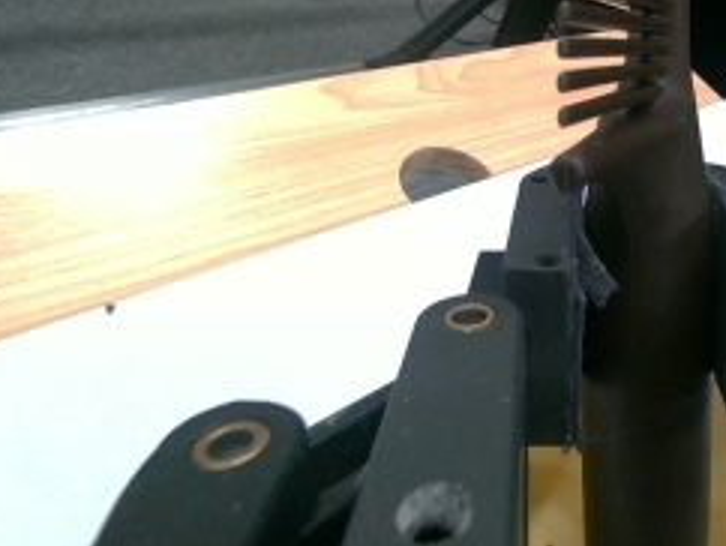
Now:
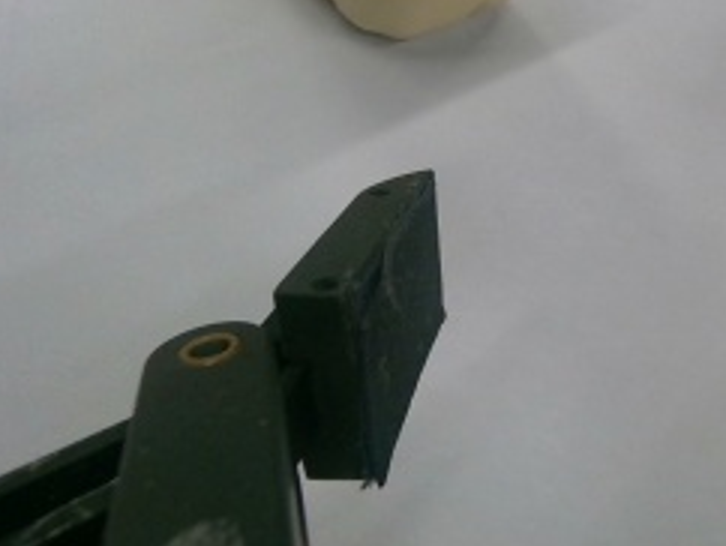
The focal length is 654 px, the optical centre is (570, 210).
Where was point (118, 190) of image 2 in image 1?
out of view
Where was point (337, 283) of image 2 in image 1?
on the gripper
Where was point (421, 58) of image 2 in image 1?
out of view
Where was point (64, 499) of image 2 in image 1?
on the gripper
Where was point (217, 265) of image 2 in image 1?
out of view
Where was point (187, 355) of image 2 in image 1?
on the gripper
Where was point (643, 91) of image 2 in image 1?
out of view
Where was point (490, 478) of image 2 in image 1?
out of view
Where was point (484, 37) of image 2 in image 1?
out of view
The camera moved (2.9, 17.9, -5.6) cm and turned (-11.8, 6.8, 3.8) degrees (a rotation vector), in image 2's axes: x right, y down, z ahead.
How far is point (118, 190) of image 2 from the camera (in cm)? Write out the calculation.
Match in image 1: out of view, so can't triangulate
Estimated depth ≈ 16.6 cm
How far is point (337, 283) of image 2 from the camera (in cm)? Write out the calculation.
Match in image 1: it moves with the camera, so can't triangulate
Estimated depth ≈ 7.1 cm
